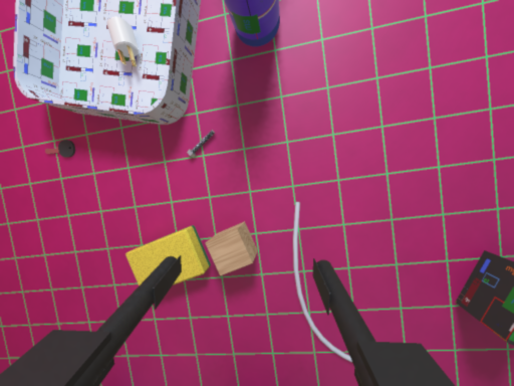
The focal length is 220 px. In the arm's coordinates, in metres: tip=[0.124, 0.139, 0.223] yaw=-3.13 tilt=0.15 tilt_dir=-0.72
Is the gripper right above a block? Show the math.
Block: at (232, 248)
Where the gripper would land: (270, 215)
Error right in the picture: about -0.039 m
Error up in the picture: about -0.032 m
Picture right, in the arm's axes = (cos(yaw), sin(yaw)) = (cos(-3.13), sin(-3.13)) = (-1.000, -0.012)
Picture up, in the arm's axes = (-sin(yaw), cos(yaw)) = (0.012, -1.000)
Move = error right * picture right + error up * picture up = -0.039 * (-1.000, -0.012) + (-0.032) * (0.012, -1.000) = (0.039, 0.032) m
New position = tip + move = (0.124, 0.139) + (0.039, 0.032) = (0.163, 0.171) m
Length of the move = sqrt(0.039^2 + 0.032^2) = 0.050 m
Lined up (within 0.02 m)? 0.050 >= 0.02, so no
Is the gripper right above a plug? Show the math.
Plug: at (122, 38)
Where the gripper would land: (270, 215)
Error right in the picture: about -0.176 m
Error up in the picture: about 0.210 m
Picture right, in the arm's axes = (cos(yaw), sin(yaw)) = (cos(-3.13), sin(-3.13)) = (-1.000, -0.012)
Picture up, in the arm's axes = (-sin(yaw), cos(yaw)) = (0.012, -1.000)
Move = error right * picture right + error up * picture up = -0.176 * (-1.000, -0.012) + 0.210 * (0.012, -1.000) = (0.179, -0.208) m
New position = tip + move = (0.124, 0.139) + (0.179, -0.208) = (0.303, -0.069) m
Length of the move = sqrt(0.179^2 + (-0.208)^2) = 0.274 m
Lined up (within 0.02 m)? 0.274 >= 0.02, so no
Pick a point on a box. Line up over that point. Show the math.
Box: at (491, 295)
Where the gripper would land: (270, 215)
Error right in the picture: about 0.230 m
Error up in the picture: about -0.067 m
Picture right, in the arm's axes = (cos(yaw), sin(yaw)) = (cos(-3.13), sin(-3.13)) = (-1.000, -0.012)
Picture up, in the arm's axes = (-sin(yaw), cos(yaw)) = (0.012, -1.000)
Move = error right * picture right + error up * picture up = 0.230 * (-1.000, -0.012) + (-0.067) * (0.012, -1.000) = (-0.231, 0.064) m
New position = tip + move = (0.124, 0.139) + (-0.231, 0.064) = (-0.107, 0.203) m
Length of the move = sqrt((-0.231)^2 + 0.064^2) = 0.240 m
Lined up already (within 0.02 m)? 0.240 >= 0.02, so no
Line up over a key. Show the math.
Key: at (63, 149)
Where the gripper would land: (270, 215)
Error right in the picture: about -0.297 m
Error up in the picture: about 0.084 m
Picture right, in the arm's axes = (cos(yaw), sin(yaw)) = (cos(-3.13), sin(-3.13)) = (-1.000, -0.012)
Picture up, in the arm's axes = (-sin(yaw), cos(yaw)) = (0.012, -1.000)
Move = error right * picture right + error up * picture up = -0.297 * (-1.000, -0.012) + 0.084 * (0.012, -1.000) = (0.298, -0.080) m
New position = tip + move = (0.124, 0.139) + (0.298, -0.080) = (0.422, 0.059) m
Length of the move = sqrt(0.298^2 + (-0.080)^2) = 0.309 m
Lined up already (within 0.02 m)? 0.309 >= 0.02, so no
